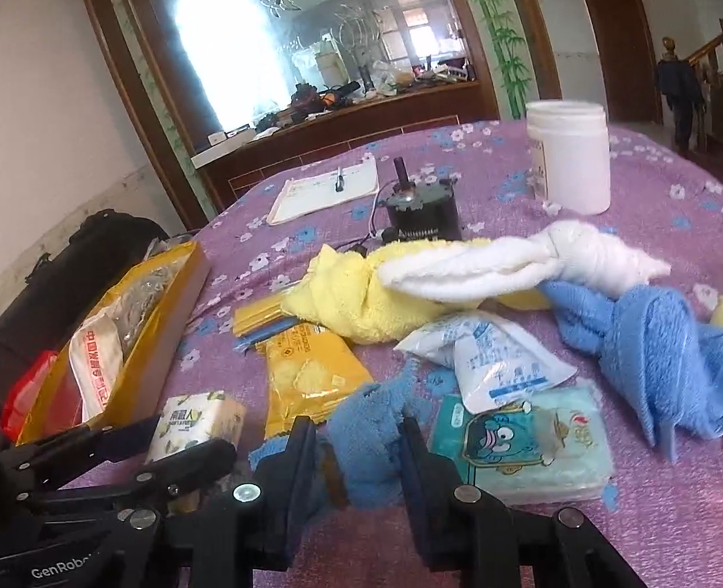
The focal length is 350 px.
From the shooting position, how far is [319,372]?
19.1 cm

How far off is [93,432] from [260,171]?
4.584 feet

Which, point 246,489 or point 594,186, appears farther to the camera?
point 594,186

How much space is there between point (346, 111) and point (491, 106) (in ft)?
1.70

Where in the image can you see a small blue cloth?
(363, 432)

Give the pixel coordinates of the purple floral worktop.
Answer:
[641,540]

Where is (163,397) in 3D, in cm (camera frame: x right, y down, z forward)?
(-17.0, 8.4, 25.5)

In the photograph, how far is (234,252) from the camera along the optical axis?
47.1cm

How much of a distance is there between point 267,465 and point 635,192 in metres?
0.45

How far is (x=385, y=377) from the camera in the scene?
20.3 centimetres

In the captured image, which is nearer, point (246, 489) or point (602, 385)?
point (246, 489)

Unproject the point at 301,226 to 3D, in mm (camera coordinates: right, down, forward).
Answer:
(-82, -94, 471)

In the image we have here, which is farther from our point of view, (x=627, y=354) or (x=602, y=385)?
(x=602, y=385)

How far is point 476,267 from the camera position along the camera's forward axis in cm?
17.1

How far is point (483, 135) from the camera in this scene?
0.59m

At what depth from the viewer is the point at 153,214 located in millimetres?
1645

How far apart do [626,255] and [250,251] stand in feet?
1.39

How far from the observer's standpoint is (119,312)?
31.7cm

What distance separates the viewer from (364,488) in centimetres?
10.2
